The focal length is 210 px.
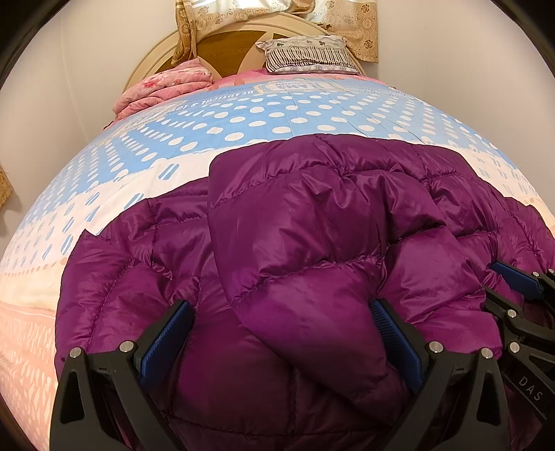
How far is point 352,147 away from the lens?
123 millimetres

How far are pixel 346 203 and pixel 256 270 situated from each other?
54mm

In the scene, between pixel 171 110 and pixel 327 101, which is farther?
pixel 171 110

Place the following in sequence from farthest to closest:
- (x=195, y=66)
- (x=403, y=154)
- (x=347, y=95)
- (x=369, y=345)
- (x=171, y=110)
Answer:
(x=195, y=66) > (x=171, y=110) > (x=347, y=95) > (x=403, y=154) > (x=369, y=345)

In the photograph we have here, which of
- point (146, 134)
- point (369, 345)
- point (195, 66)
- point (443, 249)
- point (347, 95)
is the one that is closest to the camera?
point (369, 345)

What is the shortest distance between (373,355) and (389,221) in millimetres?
73

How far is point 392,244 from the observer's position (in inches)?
4.36

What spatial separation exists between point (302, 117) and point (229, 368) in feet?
1.28

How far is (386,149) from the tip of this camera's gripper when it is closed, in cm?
12.8

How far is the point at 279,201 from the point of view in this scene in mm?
96

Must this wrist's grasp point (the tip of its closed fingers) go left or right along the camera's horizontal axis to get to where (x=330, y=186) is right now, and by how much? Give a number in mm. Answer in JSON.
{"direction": "right", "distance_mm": 25}

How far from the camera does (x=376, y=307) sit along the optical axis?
89 mm

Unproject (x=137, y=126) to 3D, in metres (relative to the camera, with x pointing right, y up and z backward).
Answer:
(-0.469, 0.371, -0.514)

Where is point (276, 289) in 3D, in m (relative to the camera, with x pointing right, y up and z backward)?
(-0.001, -0.019, -0.079)

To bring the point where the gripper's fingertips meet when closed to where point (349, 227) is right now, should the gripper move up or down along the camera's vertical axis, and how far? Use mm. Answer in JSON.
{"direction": "up", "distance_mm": 40}

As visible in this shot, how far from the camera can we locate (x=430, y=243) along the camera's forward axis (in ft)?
0.33

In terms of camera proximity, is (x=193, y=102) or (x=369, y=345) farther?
(x=193, y=102)

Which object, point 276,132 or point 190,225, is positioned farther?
point 276,132

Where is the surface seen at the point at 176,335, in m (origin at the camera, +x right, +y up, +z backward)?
(-0.047, -0.043, -0.081)

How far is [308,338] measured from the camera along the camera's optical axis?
70 millimetres

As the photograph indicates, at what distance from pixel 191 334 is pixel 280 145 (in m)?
0.12

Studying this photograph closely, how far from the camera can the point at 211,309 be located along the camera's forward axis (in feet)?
0.33

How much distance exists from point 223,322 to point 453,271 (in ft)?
0.40

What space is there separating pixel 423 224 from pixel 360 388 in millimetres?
94

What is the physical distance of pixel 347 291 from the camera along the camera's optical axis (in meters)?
0.08

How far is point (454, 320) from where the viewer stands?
0.07 meters

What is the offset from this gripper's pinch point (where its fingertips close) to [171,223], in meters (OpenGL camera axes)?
(-0.084, 0.047, -0.019)
